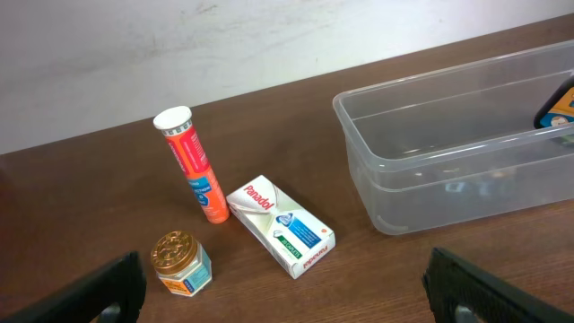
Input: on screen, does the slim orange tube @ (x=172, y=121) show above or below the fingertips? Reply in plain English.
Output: The slim orange tube @ (x=172, y=121) appears above the fingertips in the picture.
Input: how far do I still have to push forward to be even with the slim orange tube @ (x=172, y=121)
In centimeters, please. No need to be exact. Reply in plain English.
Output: Along the gripper's pointing direction, the slim orange tube @ (x=172, y=121) lies ahead of the fingertips by 17 cm.
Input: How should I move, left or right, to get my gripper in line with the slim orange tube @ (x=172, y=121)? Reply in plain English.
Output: With the gripper as reference, the slim orange tube @ (x=172, y=121) sits to the left.
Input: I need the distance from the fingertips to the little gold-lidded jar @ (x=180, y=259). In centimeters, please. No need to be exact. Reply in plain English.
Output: The gap between the jaw tips and the little gold-lidded jar @ (x=180, y=259) is about 18 cm.
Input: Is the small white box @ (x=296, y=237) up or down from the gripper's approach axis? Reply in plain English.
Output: In gripper coordinates, pointing straight at the small white box @ (x=296, y=237) requires the gripper to move down.
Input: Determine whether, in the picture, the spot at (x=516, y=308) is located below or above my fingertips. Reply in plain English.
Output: The spot at (x=516, y=308) appears below the fingertips in the picture.
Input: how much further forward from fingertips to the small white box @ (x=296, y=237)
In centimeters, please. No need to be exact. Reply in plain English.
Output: For the fingertips to be even with the small white box @ (x=296, y=237), the arm must advance 14 cm.
